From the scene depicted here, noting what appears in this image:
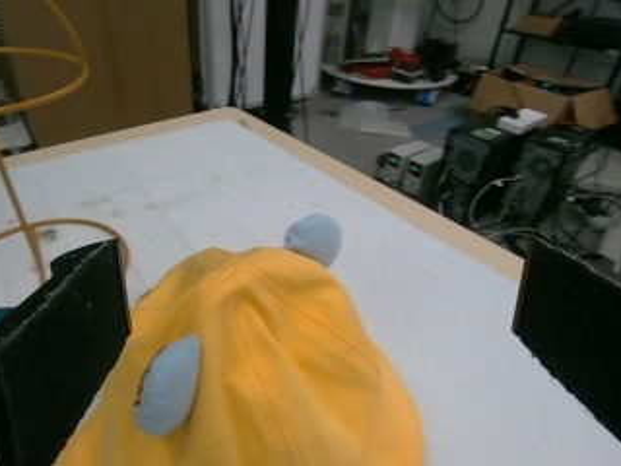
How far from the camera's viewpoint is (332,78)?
3005 millimetres

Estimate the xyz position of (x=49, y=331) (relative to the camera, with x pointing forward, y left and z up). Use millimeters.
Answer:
(60, 39, -15)

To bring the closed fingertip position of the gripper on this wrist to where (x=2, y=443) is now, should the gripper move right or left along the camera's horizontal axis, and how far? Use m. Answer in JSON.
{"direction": "left", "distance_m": 0.040}

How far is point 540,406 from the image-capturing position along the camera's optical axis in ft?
1.041

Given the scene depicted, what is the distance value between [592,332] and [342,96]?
306.7 centimetres

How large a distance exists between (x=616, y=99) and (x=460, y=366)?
2750mm

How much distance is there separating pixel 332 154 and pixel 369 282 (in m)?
1.855

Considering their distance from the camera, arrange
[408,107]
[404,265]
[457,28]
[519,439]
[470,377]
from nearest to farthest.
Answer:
[519,439], [470,377], [404,265], [408,107], [457,28]

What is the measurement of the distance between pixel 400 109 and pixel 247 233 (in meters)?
2.589

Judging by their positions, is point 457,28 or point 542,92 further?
point 457,28

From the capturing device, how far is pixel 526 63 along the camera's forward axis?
3046mm

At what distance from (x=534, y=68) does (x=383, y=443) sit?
3312mm

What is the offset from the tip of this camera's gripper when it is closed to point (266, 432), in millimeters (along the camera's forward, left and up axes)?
(78, 20, -84)

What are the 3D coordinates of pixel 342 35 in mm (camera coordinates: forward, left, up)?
(2993, -221, 1391)

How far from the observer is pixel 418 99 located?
2.971m

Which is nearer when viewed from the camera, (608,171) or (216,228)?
(216,228)

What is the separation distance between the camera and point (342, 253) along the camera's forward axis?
0.440 metres

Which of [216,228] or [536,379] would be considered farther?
[216,228]

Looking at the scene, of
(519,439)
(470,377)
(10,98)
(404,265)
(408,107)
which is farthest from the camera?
(408,107)

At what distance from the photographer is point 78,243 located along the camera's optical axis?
41.3 cm

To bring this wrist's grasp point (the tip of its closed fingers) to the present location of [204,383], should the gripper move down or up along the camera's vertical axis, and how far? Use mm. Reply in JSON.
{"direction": "down", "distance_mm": 62}

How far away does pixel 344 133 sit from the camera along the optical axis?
2.447 meters

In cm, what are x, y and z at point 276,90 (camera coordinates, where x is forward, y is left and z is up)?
(150.0, 12.3, 51.0)

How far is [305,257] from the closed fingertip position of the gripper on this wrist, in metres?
0.131

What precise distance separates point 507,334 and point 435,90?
2890 mm

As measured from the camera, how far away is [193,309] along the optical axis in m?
0.195

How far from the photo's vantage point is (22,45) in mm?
1551
